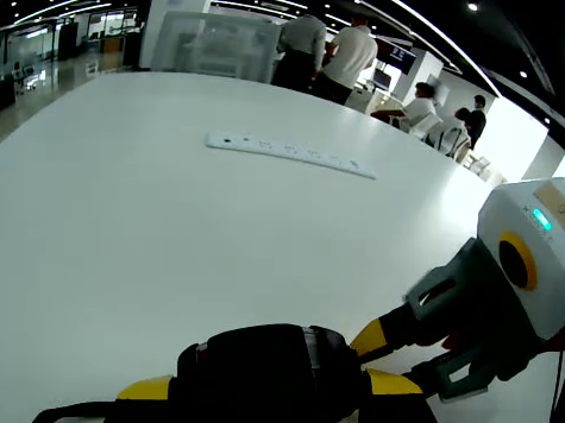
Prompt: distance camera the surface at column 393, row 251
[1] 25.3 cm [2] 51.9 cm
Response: [1]

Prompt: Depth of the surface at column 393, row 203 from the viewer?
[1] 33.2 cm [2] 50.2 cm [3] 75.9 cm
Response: [1]

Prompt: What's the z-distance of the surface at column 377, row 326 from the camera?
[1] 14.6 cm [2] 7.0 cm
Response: [1]

